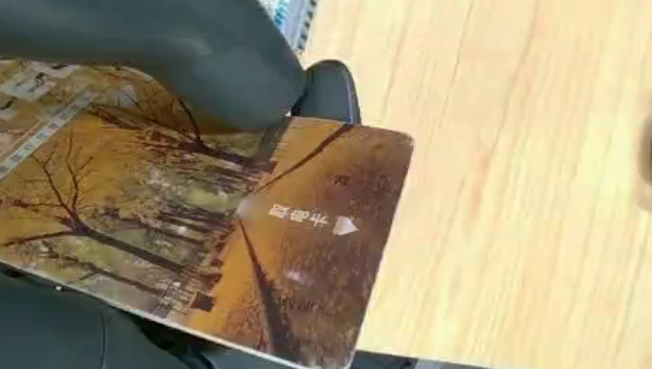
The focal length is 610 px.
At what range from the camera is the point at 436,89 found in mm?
250

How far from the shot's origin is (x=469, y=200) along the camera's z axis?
0.269 meters

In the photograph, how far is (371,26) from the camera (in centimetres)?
22.6

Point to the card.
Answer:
(160, 217)

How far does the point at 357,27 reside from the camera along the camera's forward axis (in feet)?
0.731

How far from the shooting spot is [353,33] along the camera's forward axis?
222 mm

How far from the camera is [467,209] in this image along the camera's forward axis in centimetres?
26.9

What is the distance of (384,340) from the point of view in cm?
25.2
